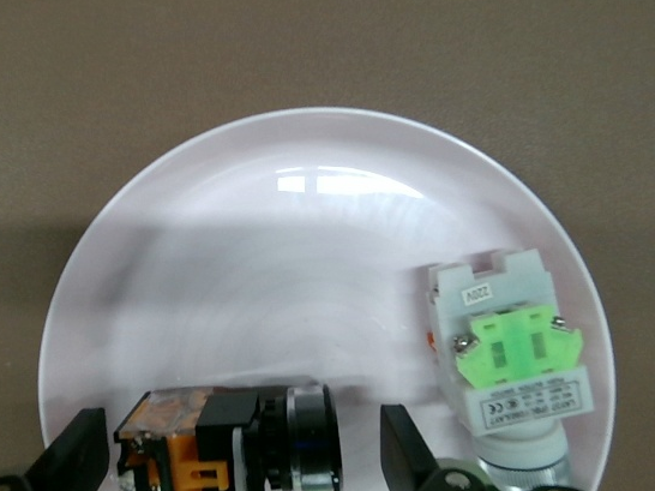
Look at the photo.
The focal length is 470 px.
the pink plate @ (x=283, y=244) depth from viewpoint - 16 centimetres.
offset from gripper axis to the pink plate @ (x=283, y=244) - 1 centimetre to the right, then 6 centimetres up.
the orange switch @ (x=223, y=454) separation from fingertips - 3 centimetres.
